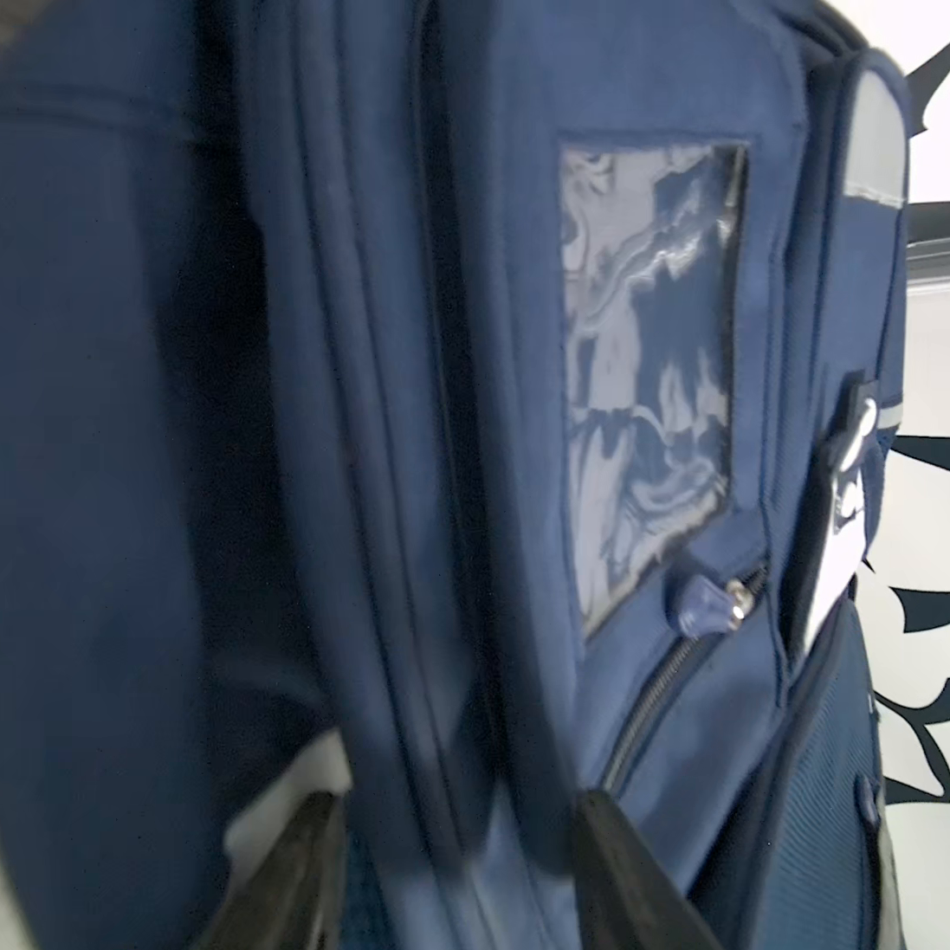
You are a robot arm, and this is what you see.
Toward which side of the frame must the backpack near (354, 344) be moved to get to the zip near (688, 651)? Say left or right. right
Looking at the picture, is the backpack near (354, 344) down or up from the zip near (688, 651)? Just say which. up
